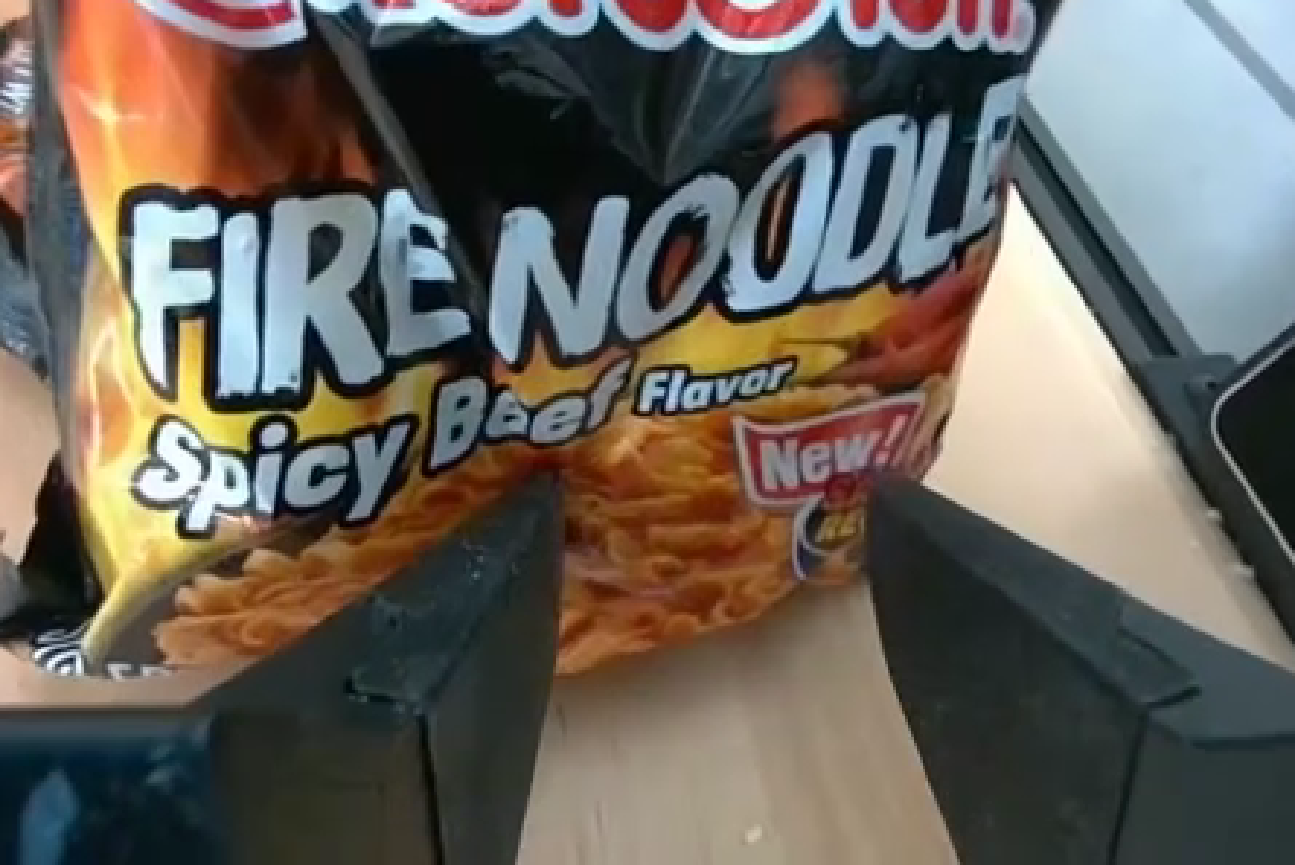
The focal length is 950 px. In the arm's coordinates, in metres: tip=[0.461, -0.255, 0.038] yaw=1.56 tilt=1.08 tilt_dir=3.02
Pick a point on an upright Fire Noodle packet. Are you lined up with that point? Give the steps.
Upright Fire Noodle packet: at (566, 254)
Where the gripper would land if lowered vertically: (718, 513)
Offset right in the image ≈ -0.022 m
Offset up in the image ≈ 0.007 m
Image right, in the arm's axes = (cos(yaw), sin(yaw)) = (cos(1.56), sin(1.56)) = (0.011, 1.000)
Image up, in the arm's axes = (-sin(yaw), cos(yaw)) = (-1.000, 0.011)
Move = offset right × image right + offset up × image up = -0.022 × (0.011, 1.000) + 0.007 × (-1.000, 0.011) = (-0.007, -0.022) m
New position = tip + move = (0.461, -0.255) + (-0.007, -0.022) = (0.454, -0.277) m
Distance to move = √((-0.007)² + (-0.022)²) = 0.023 m
Lined up (within 0.02 m)? 0.023 ≥ 0.02, so no
